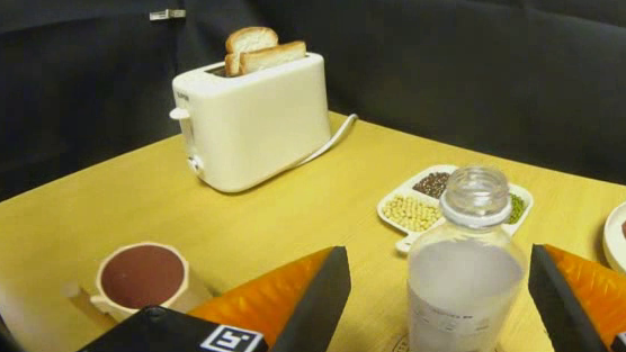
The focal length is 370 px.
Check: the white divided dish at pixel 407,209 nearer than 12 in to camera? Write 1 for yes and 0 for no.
0
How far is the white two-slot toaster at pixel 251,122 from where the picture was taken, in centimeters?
about 48 cm
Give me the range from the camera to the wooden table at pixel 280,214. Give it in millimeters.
about 465 mm
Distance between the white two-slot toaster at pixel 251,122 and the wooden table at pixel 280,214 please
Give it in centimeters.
about 14 cm
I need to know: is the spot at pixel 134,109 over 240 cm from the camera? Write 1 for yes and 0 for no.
0
